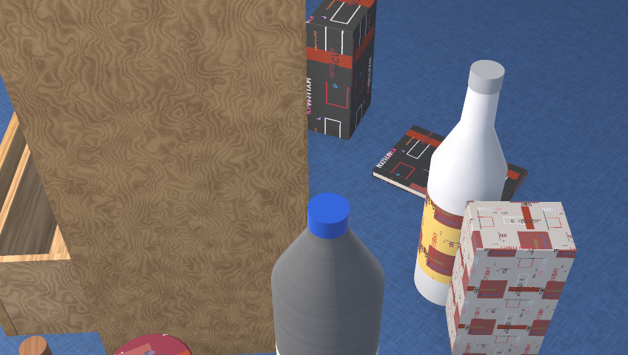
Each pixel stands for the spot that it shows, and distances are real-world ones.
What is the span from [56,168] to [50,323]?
0.848 ft

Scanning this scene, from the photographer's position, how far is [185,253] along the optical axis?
64.6cm

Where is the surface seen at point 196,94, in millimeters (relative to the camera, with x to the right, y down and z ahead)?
(-87, -62, 523)

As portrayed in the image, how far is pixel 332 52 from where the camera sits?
0.929 m

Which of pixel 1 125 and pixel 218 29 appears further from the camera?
pixel 1 125

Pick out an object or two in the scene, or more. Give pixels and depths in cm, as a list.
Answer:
- bottle [327, 287]: 50.5 cm

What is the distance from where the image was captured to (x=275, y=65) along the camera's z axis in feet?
1.671

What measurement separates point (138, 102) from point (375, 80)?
0.652 m

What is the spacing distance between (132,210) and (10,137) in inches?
10.03

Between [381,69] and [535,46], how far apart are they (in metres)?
0.273

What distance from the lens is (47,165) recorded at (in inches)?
22.21

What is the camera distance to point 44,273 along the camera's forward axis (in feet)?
2.281

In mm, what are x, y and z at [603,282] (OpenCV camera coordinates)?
(341, 124, 832)

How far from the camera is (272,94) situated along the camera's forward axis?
527mm

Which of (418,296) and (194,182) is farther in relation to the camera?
(418,296)

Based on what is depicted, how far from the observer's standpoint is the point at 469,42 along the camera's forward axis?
47.51 inches

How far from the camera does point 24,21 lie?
1.559 ft
